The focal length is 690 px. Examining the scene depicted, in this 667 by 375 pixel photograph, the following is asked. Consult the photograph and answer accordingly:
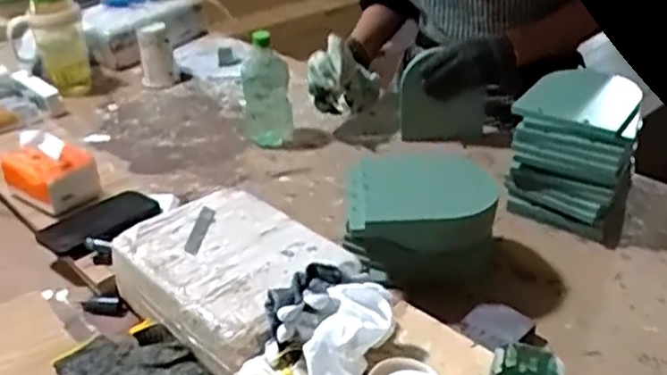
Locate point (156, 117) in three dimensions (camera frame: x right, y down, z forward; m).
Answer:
(-0.338, -0.134, 1.320)

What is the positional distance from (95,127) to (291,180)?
16.78 inches

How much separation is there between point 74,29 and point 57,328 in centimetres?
63.4

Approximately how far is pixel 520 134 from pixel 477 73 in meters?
0.169

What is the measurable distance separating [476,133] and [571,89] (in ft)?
0.993

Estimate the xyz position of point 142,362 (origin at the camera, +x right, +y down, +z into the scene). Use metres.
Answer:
(-0.220, 0.201, 0.793)

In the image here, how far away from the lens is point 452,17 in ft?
4.438

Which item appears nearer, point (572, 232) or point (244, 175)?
point (572, 232)

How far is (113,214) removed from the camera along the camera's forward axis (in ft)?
3.427

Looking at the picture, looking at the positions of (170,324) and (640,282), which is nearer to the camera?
(170,324)

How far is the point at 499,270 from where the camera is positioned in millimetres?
892

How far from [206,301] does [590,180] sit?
552 mm

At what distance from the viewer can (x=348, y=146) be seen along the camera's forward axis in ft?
3.974

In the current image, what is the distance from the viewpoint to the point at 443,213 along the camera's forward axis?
0.847 m

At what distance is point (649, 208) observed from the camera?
108.2cm

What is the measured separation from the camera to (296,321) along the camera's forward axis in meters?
0.658

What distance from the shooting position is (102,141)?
129.0 centimetres

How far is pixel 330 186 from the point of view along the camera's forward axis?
119.0 centimetres

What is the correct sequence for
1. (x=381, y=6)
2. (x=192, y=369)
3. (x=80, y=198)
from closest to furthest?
1. (x=192, y=369)
2. (x=80, y=198)
3. (x=381, y=6)

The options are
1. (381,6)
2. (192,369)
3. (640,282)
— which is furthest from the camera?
(381,6)

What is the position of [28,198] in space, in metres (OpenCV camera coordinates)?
(-0.464, 0.017, 1.048)

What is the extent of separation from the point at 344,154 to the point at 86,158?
16.83 inches

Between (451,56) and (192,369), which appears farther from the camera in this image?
(451,56)
